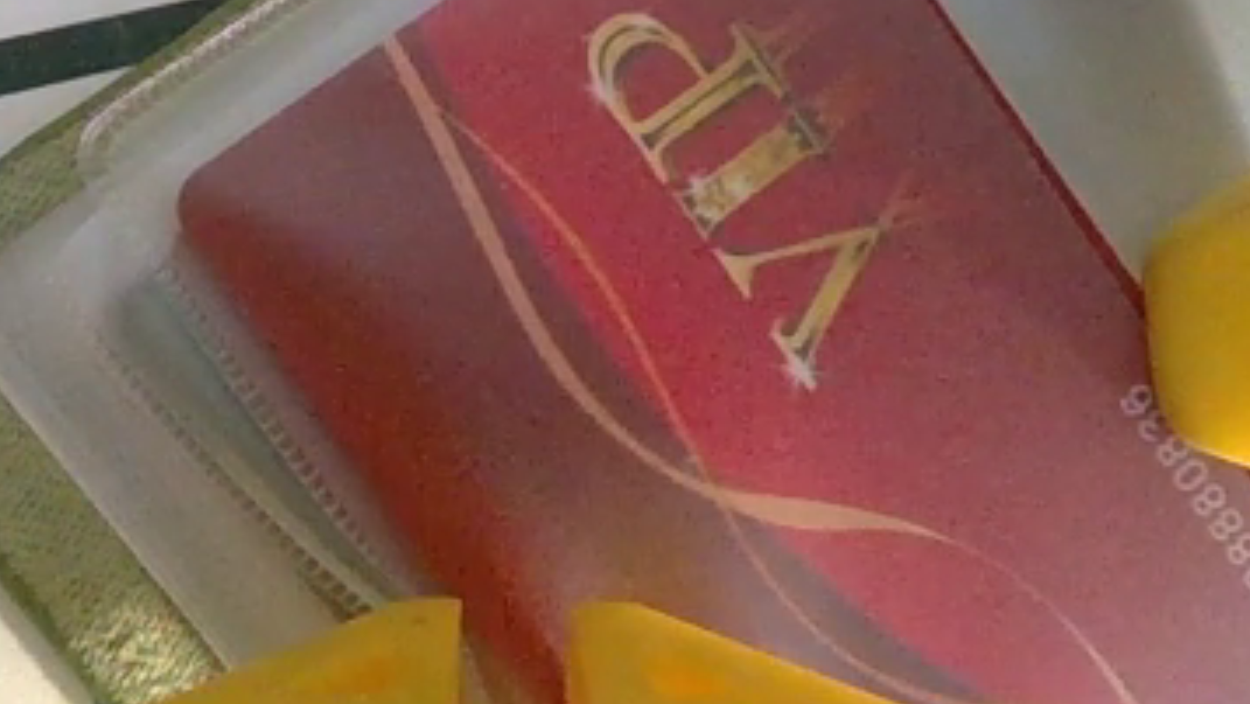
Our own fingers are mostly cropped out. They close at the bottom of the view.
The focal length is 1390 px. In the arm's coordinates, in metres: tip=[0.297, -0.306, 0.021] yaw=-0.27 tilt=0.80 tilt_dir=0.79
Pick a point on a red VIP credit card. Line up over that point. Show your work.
Red VIP credit card: at (677, 281)
Going straight down, the gripper lands at: (503, 670)
Error right in the picture ≈ 0.011 m
Error up in the picture ≈ 0.026 m
Picture right, in the arm's axes = (cos(yaw), sin(yaw)) = (cos(-0.27), sin(-0.27)) = (0.964, -0.267)
Picture up, in the arm's axes = (-sin(yaw), cos(yaw)) = (0.267, 0.964)
Move = error right · picture right + error up · picture up = 0.011 · (0.964, -0.267) + 0.026 · (0.267, 0.964) = (0.018, 0.022) m
Goal = tip + move = (0.297, -0.306) + (0.018, 0.022) = (0.315, -0.284) m
Length of the move = √(0.018² + 0.022²) = 0.028 m
Lined up to begin with (within 0.02 m)? 0.028 ≥ 0.02, so no
